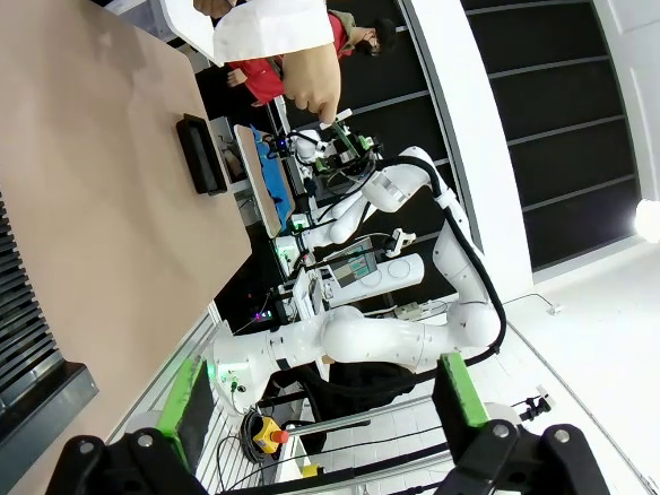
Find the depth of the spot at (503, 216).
about 4.62 meters
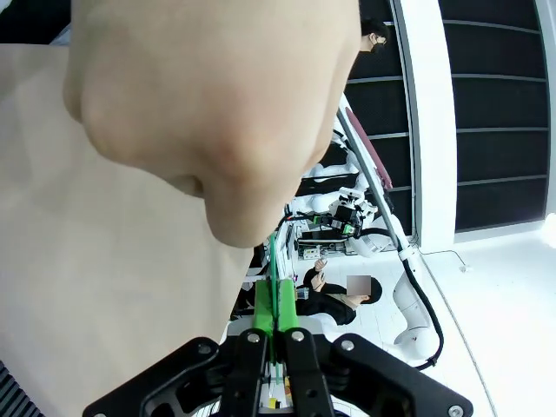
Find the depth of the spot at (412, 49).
about 3.66 meters
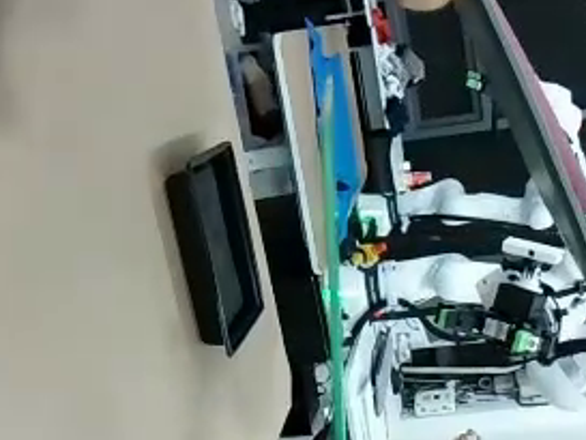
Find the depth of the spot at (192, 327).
about 0.71 meters
